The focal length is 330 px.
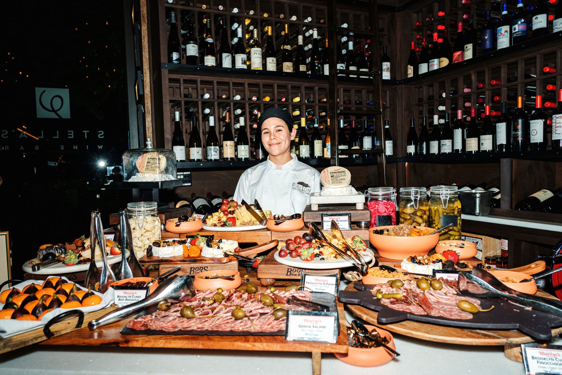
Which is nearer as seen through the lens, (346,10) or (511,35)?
(511,35)

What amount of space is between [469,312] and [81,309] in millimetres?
1241

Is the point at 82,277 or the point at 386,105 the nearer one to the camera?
the point at 82,277

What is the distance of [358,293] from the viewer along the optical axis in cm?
121

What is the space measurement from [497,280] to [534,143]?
6.36 ft

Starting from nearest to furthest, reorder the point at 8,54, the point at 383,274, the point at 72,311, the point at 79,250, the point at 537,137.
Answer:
the point at 72,311
the point at 383,274
the point at 79,250
the point at 537,137
the point at 8,54

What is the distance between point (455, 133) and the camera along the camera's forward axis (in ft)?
10.3

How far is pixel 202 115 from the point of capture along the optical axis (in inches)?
140

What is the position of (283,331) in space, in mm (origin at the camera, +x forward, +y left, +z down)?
(968, -6, 416)

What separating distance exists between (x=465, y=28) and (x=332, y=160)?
6.65 ft

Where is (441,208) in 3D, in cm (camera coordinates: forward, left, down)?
(191, -92, 12)

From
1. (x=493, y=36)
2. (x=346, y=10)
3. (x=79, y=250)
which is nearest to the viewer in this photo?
(x=79, y=250)

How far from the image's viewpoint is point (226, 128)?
11.0 feet

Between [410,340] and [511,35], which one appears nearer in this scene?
[410,340]

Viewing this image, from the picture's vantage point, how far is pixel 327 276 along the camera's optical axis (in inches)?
50.8

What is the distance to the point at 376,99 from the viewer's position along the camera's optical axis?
3.38 metres

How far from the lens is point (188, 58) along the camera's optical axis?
125 inches

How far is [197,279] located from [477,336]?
3.14 ft

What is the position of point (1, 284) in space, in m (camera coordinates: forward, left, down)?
(1.31, 1.10, 0.38)

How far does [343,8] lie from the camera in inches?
142

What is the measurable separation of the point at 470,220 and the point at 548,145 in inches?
40.0

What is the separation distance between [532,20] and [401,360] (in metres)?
2.87

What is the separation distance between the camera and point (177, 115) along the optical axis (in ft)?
10.0
